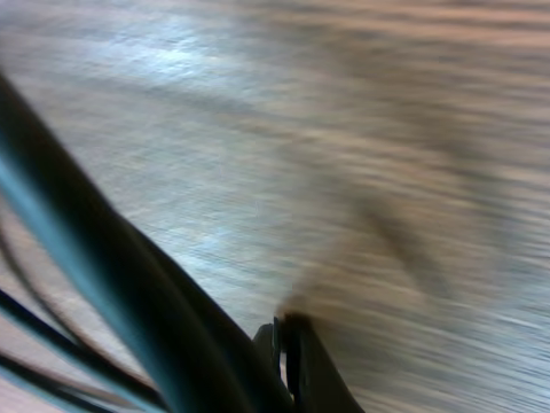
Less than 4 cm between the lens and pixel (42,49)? no
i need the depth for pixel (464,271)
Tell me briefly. Pixel (464,271) appears at a camera distance of 7.6 cm.
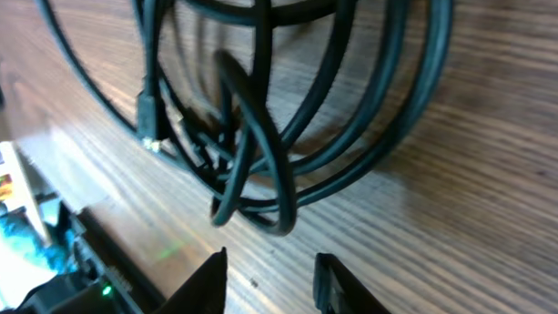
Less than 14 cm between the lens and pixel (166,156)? no
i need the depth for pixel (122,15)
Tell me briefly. Pixel (122,15) appears at a camera distance of 17.8 cm.
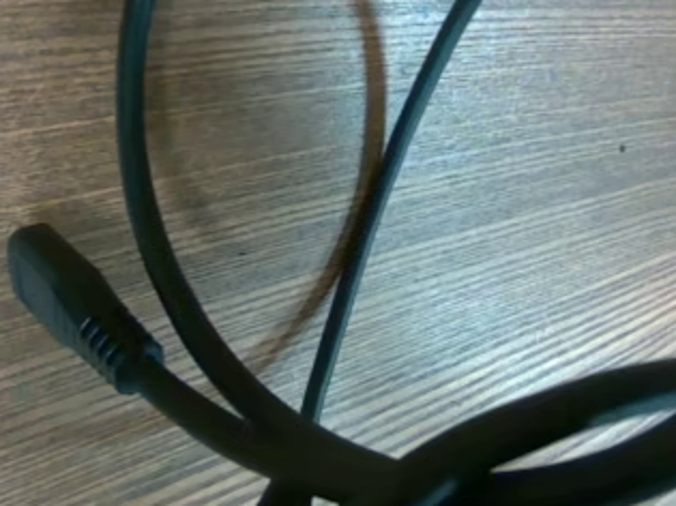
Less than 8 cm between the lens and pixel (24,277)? no
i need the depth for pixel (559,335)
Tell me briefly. Pixel (559,335) appears at a camera distance of 26.4 cm.
